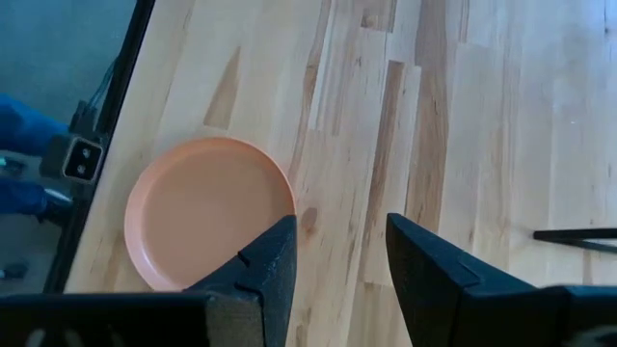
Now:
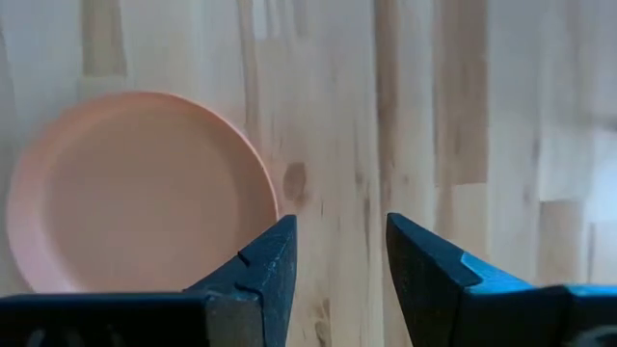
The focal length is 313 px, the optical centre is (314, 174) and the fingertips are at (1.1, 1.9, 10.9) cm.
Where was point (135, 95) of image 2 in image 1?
[229, 141]
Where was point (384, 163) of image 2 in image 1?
[369, 221]
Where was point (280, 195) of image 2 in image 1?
[297, 224]
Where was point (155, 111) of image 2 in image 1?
[238, 153]
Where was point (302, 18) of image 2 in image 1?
[337, 125]
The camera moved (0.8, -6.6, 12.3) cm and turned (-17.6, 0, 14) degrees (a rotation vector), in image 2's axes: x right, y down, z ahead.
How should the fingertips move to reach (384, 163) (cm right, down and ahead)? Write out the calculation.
Match in image 1: (369, 221)
Lens distortion: small
Without the rotation = (369, 221) rotated by (17.6, 0, -14) degrees = (367, 110)
Disparity in y = 110 - 163 = -53 px
Pixels from centre = 110 - 174 = -64 px
Depth = (focal length × move down - pixels from centre × move ahead) / disparity = (313 × (-6.6) - (-64) × 12.3) / (-53) = (-2065.8 - (-787.2)) / (-53) = -1278.6 / (-53) = 24.1 cm
Right of the camera = (x - centre x) × depth / focal length = (384 - 314) × 24.1 / 313 = 5.4 cm
Down from the camera = (y - centre y) × depth / focal length = (163 - 174) × 24.1 / 313 = -0.8 cm
Offset = (right, down, depth) - fingertips = (5.4, -0.8, 24.1) - (1.1, 1.9, 10.9) = (4.3, -2.7, 13.2) cm
Between the fingers? no
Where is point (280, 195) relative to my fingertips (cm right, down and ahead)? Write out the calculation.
Match in image 1: (297, 224)
Lens distortion: small
Without the rotation = (297, 224) rotated by (17.6, 0, -14) degrees = (298, 131)
Disparity in y = 131 - 195 = -64 px
Pixels from centre = 131 - 174 = -43 px
Depth = (focal length × move down - pixels from centre × move ahead) / disparity = (313 × (-6.6) - (-43) × 12.3) / (-64) = (-2065.8 - (-528.9)) / (-64) = -1536.9 / (-64) = 24.0 cm
Right of the camera = (x - centre x) × depth / focal length = (280 - 314) × 24.0 / 313 = -2.6 cm
Down from the camera = (y - centre y) × depth / focal length = (195 - 174) × 24.0 / 313 = 1.6 cm
Offset = (right, down, depth) - fingertips = (-2.6, 1.6, 24.0) - (1.1, 1.9, 10.9) = (-3.7, -0.3, 13.1) cm
Between the fingers? no
